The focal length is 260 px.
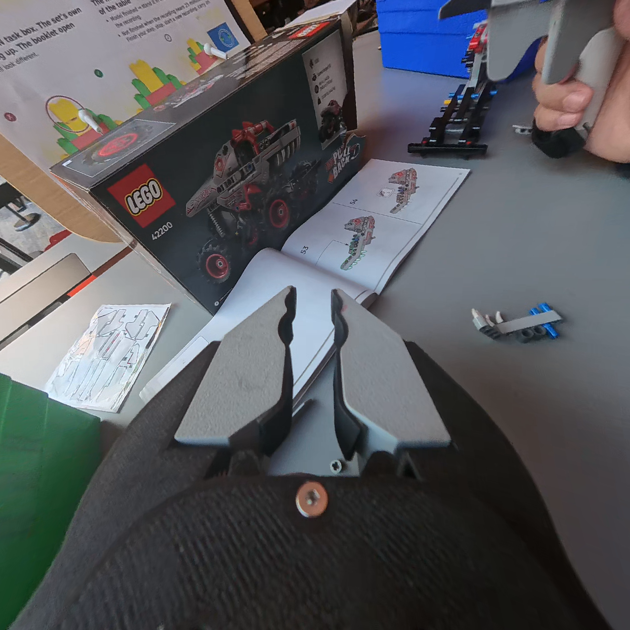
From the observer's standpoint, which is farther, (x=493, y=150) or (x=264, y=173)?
(x=493, y=150)

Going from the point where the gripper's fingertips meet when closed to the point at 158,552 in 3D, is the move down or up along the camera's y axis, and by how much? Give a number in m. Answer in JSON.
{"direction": "down", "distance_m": 0.054}

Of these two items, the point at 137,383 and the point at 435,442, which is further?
the point at 137,383

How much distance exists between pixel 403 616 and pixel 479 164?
382mm

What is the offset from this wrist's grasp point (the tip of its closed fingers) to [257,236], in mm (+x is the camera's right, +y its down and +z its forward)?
(-57, -63, 112)

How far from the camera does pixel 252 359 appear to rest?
8.7cm

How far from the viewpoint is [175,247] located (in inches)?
8.13

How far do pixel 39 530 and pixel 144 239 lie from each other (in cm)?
17.9

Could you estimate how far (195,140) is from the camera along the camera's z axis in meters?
0.19

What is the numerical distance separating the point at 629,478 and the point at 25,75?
509 mm

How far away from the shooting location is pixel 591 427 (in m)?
0.15

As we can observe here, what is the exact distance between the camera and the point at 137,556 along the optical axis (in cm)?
4.3

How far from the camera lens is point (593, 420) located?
15.3 cm

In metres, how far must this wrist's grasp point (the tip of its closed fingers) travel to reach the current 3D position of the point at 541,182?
0.28

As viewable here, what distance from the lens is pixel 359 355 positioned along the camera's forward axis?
8.9 cm

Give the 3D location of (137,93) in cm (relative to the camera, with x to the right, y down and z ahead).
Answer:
(-18.1, -22.6, 27.0)

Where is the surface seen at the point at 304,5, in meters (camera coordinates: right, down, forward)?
(-0.062, -1.872, 1.597)

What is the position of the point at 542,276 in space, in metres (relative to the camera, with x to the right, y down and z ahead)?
(0.180, -0.030, 0.209)

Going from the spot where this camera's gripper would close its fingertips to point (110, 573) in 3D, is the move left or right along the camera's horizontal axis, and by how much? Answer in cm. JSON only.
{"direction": "left", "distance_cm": 3.2}

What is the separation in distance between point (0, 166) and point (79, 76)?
10.8 cm

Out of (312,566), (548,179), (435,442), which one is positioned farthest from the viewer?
(548,179)

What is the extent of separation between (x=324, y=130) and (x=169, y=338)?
10.48 inches

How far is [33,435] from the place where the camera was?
169 millimetres

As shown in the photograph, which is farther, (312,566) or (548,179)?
(548,179)

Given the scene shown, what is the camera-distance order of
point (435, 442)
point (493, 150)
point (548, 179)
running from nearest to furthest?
point (435, 442) → point (548, 179) → point (493, 150)

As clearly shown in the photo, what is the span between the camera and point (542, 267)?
213 mm

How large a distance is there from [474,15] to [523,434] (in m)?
0.53
